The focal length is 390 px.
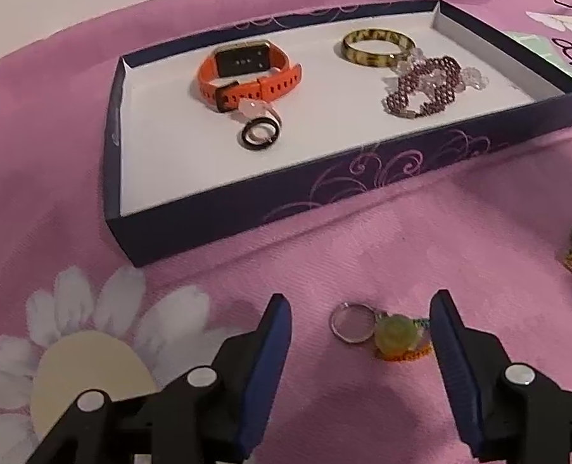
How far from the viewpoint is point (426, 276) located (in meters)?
0.157

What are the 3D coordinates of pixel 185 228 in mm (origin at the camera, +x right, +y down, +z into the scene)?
(-44, -1, 167)

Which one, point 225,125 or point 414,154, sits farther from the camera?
point 225,125

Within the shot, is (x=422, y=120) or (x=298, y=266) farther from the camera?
(x=422, y=120)

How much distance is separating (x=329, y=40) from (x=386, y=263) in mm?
224

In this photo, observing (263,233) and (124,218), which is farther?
(263,233)

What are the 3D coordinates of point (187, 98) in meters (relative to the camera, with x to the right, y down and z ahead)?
(-0.074, -0.093, 0.263)

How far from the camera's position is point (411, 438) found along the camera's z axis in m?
0.115

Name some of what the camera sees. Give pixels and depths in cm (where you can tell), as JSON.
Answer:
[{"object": "purple beaded bracelet", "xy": [422, 88]}, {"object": "dark blue tray", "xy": [356, 180], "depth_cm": 18.1}, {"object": "silver ring", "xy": [353, 323]}, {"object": "black ring", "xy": [260, 132]}, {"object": "orange watch", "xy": [247, 79]}, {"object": "mottled bangle", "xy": [378, 47]}]

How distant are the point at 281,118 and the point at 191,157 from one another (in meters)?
0.062

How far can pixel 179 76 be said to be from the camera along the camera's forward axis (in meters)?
0.286

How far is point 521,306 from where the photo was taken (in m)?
0.141

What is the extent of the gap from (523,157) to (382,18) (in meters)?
0.195

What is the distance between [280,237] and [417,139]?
3.12 inches

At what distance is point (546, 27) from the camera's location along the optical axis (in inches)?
13.23

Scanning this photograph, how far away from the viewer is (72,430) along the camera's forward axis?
65 millimetres

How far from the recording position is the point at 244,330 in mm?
150

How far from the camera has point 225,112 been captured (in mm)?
245
